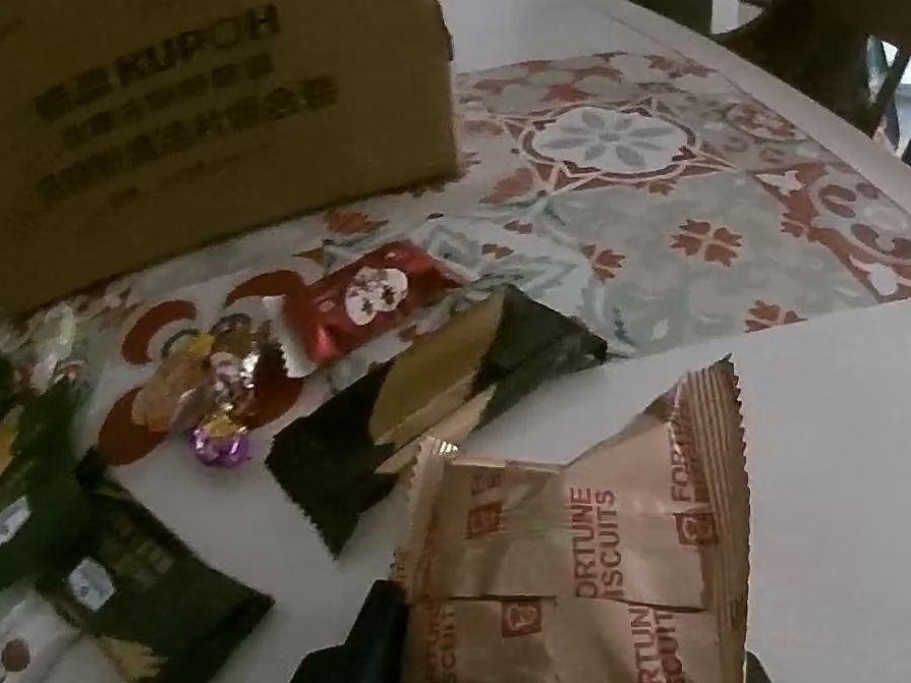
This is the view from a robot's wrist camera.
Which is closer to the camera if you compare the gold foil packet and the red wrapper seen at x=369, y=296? the gold foil packet
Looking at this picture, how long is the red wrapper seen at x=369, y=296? 0.054 m
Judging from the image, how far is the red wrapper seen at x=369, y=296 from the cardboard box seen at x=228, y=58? 0.114 m
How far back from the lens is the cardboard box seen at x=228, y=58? 0.180 m
